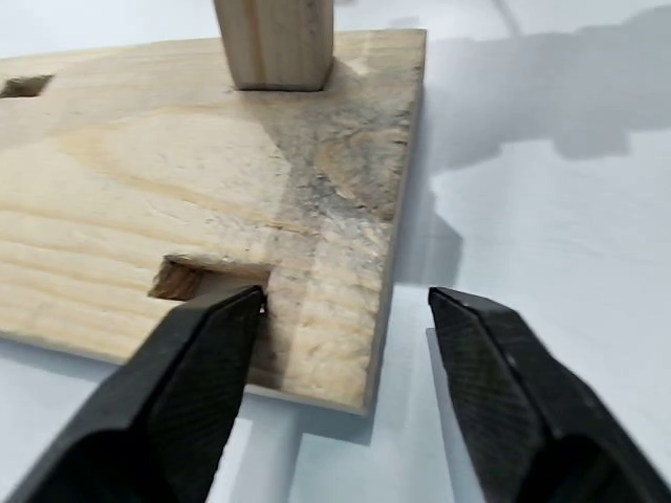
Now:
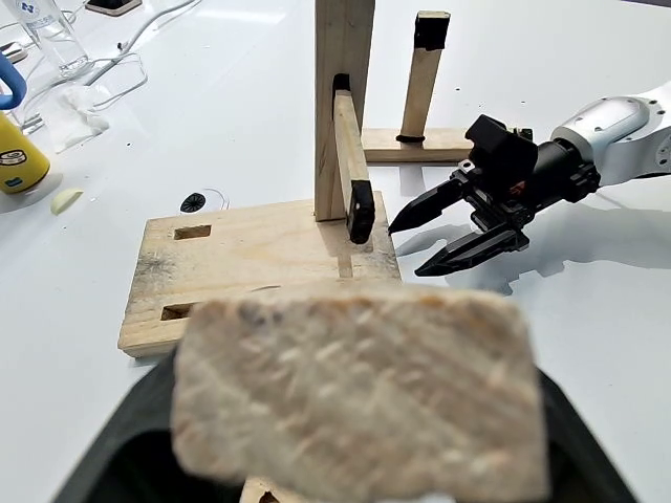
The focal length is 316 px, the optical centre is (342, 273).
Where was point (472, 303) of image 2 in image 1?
moved
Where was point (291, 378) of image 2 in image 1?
moved
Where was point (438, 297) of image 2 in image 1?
moved
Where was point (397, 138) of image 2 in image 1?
out of view
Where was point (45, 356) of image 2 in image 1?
out of view
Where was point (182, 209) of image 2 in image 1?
out of view
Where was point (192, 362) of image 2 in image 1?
moved
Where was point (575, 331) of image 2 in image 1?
[597, 290]
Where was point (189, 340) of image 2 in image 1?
moved
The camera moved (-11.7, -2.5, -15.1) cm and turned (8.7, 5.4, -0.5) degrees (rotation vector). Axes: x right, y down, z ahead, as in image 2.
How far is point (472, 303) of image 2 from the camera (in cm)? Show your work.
Same point in image 1: it moved, so can't triangulate
Depth ≈ 5.2 cm
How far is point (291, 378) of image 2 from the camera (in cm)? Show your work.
Same point in image 1: it moved, so can't triangulate
Depth ≈ 5.0 cm
